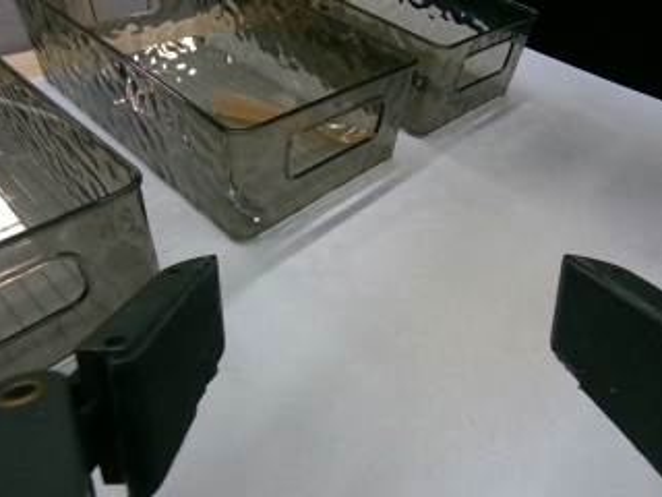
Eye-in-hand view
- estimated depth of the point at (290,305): 24.2 cm
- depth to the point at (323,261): 26.5 cm
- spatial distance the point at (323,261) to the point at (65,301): 13.4 cm
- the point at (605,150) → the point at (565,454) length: 29.9 cm
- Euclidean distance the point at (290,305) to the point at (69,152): 13.7 cm
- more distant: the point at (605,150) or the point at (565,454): The point at (605,150)
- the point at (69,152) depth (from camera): 23.3 cm
